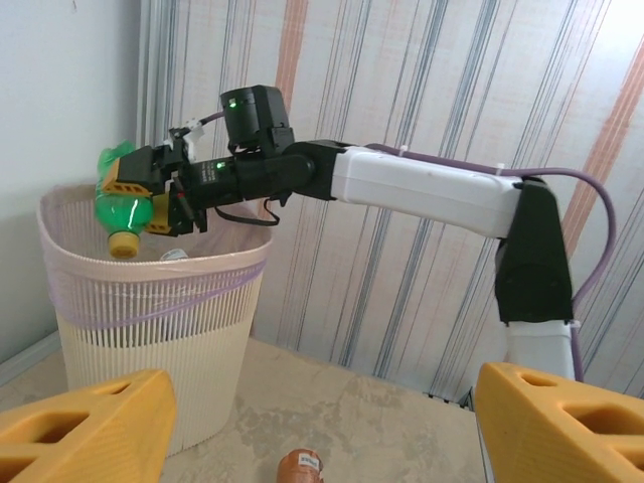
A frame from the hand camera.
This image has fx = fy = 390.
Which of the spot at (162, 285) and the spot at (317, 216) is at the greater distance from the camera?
The spot at (317, 216).

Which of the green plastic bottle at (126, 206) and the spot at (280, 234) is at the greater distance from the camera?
The spot at (280, 234).

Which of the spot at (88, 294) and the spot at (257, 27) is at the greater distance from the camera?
The spot at (257, 27).

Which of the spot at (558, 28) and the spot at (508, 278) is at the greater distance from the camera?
The spot at (558, 28).

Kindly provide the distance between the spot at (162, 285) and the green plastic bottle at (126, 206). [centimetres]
About 11.4 cm.

